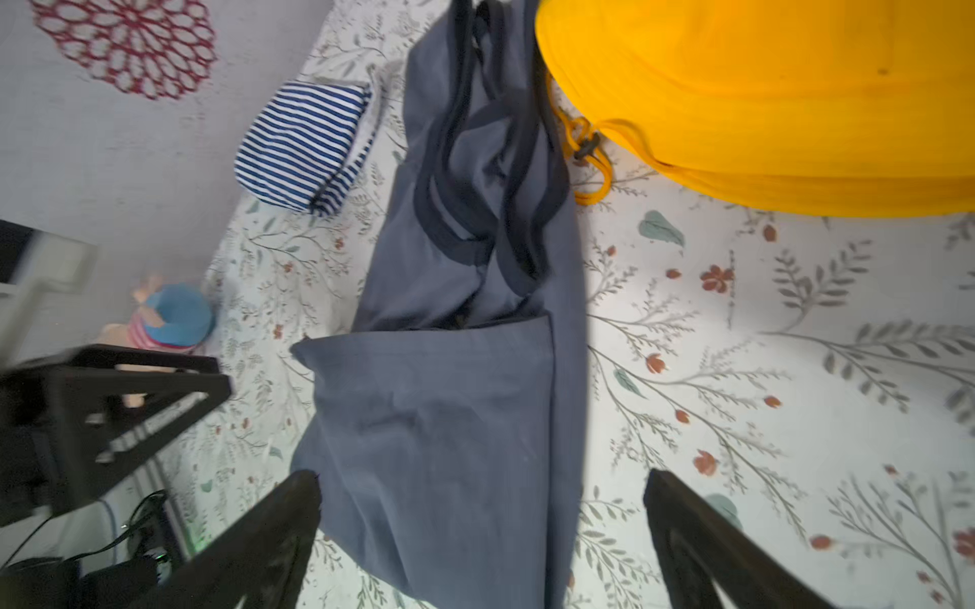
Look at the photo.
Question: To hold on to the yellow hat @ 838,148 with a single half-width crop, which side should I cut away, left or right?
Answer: left

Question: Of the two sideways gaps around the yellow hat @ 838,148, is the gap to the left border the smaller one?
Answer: no

